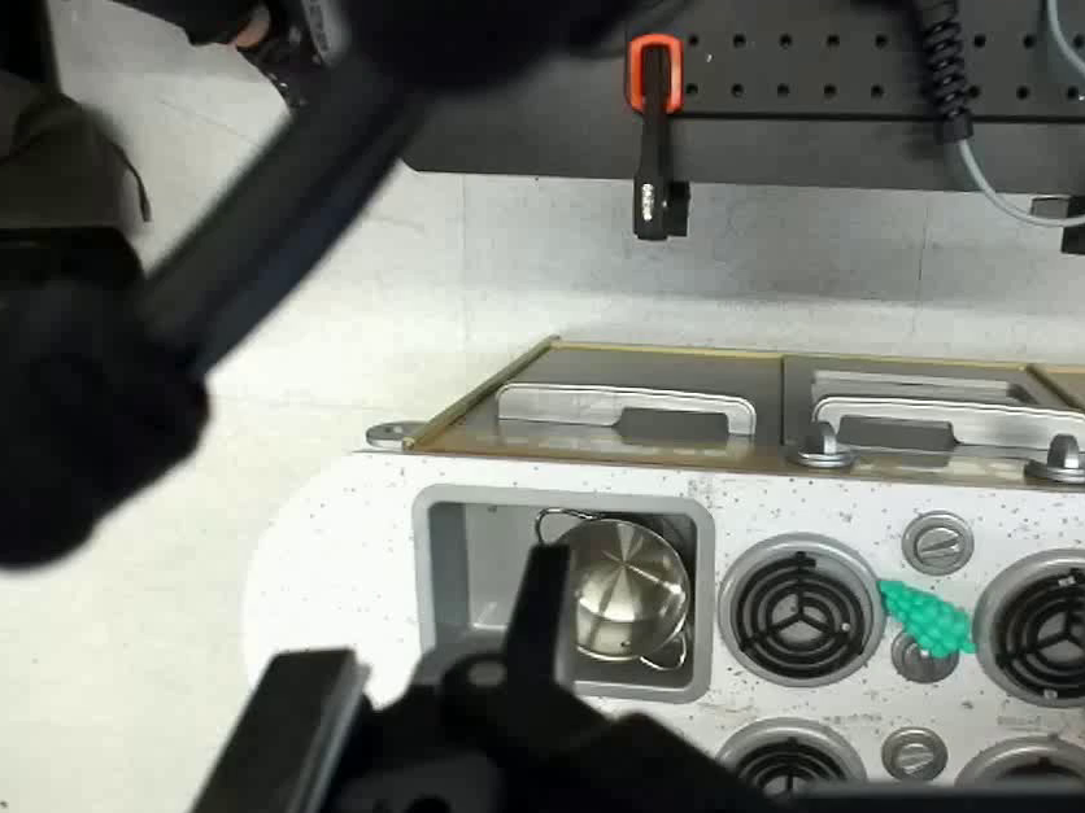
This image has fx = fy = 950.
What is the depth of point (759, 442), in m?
0.848
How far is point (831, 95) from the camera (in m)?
0.537
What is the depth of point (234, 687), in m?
1.521
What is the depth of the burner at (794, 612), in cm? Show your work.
Physical size ≈ 12.1 cm
Opposite edges: (723, 612), (874, 612)
Size in the image = 874 - 723 = 151 px
Depth = focal length · physical size / size in the image = 950 · 12.1 / 151 = 76.1 cm
